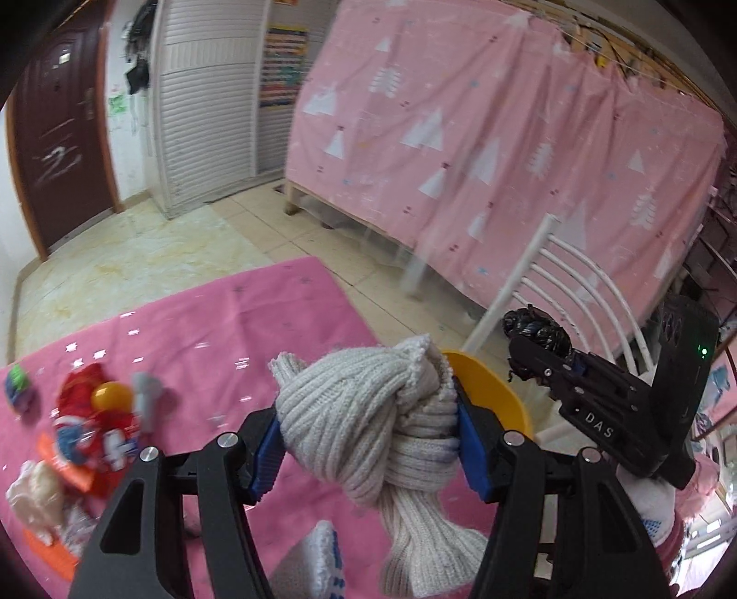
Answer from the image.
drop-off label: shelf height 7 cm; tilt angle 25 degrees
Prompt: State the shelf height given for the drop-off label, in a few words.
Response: 7 cm

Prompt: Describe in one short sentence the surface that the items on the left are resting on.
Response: They are on a table covered with a pink cloth.

Prompt: I'm trying to figure out if pixel (x=376, y=87) or the knotted cream knitted cloth near (x=369, y=415) is closer to the camera. Which?
Response: knotted cream knitted cloth near (x=369, y=415)

Prompt: Between the pink curtain near (x=507, y=161) and the pink starred tablecloth near (x=258, y=322), which is at greater depth?
Response: pink curtain

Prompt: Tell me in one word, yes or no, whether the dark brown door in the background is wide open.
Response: No

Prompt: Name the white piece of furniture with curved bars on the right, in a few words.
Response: A white chair

